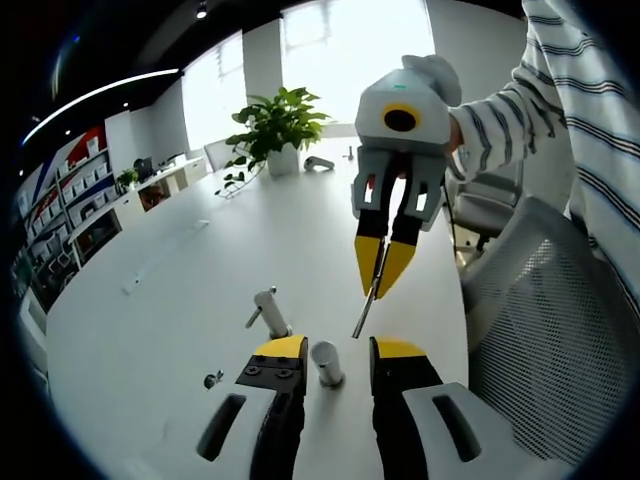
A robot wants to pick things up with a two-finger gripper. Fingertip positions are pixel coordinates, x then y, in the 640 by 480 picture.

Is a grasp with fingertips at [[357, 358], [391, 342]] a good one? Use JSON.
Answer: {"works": false, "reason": "misses"}

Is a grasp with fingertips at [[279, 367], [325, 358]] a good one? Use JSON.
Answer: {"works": false, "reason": "finger_hits_object"}

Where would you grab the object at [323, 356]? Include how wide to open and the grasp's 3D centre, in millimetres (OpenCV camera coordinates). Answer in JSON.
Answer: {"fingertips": [[303, 371], [352, 360]], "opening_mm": 42, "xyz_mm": [-6, 103, 158]}

